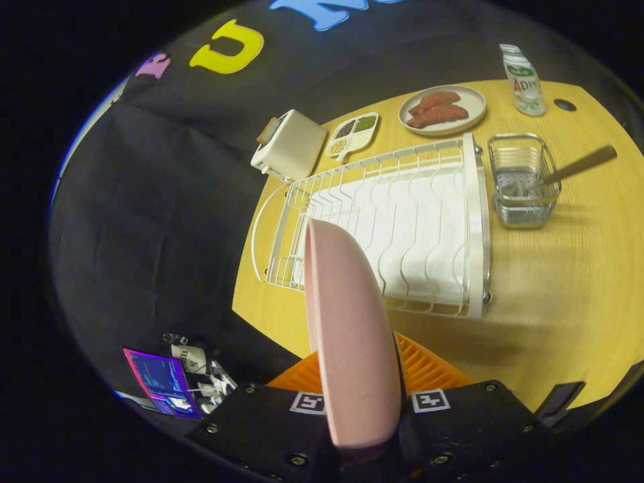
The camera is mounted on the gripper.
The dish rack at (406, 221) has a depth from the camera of 0.325 m.
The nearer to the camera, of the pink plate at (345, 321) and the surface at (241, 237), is the pink plate at (345, 321).
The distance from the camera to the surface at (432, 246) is 0.278 m.
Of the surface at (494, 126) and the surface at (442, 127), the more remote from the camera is the surface at (442, 127).
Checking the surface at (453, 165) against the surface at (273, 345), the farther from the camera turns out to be the surface at (273, 345).
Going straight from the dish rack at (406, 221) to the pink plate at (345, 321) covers 0.287 m.
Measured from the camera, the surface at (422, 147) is 0.277 m away.
